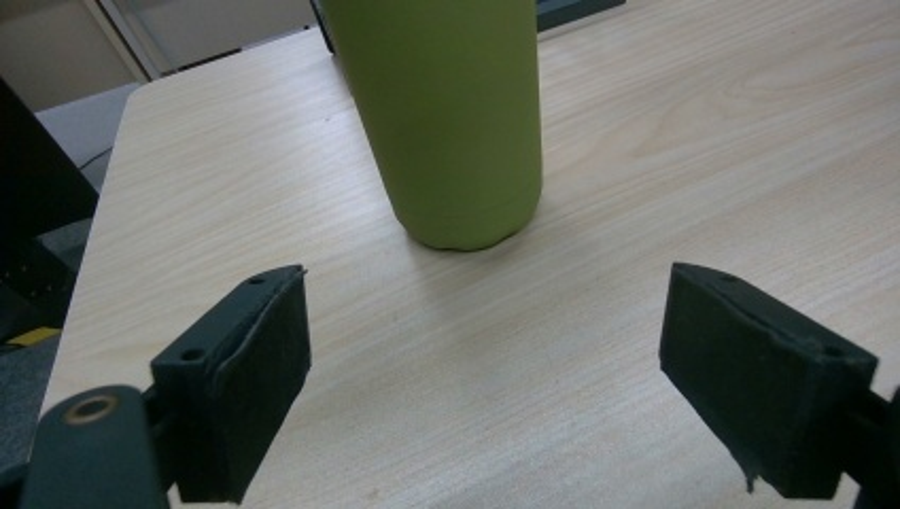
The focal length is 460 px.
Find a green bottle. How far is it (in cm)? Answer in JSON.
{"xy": [436, 56], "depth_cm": 14.4}
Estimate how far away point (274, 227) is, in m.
0.24
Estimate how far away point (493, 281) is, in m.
0.19
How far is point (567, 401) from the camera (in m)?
0.15
